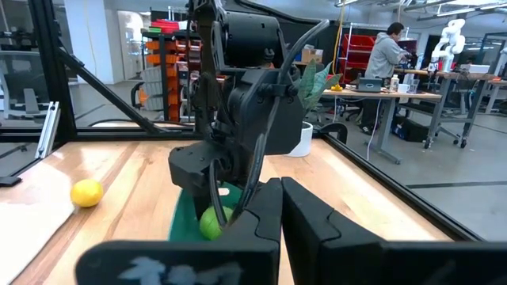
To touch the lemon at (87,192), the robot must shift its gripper 268 millimeters to the left, 154 millimeters down and 244 millimeters forward.
